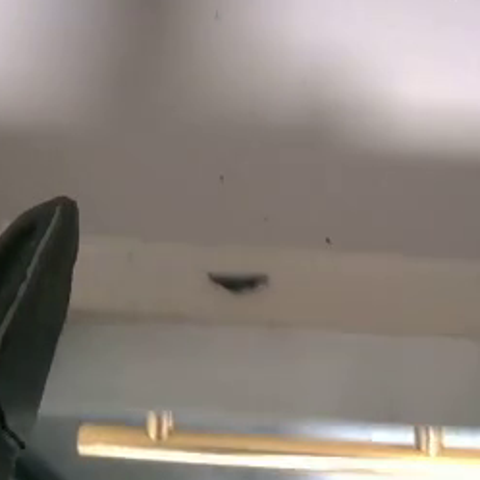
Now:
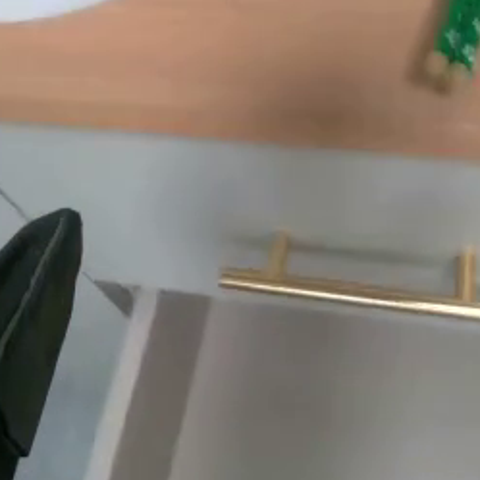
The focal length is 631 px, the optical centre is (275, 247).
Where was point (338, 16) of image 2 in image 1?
out of view
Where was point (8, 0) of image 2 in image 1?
out of view
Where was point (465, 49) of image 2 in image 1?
out of view
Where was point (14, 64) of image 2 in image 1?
out of view
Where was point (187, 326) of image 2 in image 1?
out of view
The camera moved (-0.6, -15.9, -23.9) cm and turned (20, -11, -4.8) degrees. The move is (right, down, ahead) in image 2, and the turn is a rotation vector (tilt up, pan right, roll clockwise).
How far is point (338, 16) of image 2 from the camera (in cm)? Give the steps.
Match in image 1: out of view, so can't triangulate
Estimated depth ≈ 22.2 cm
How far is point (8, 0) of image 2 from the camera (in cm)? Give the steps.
Match in image 1: out of view, so can't triangulate
Estimated depth ≈ 23.0 cm
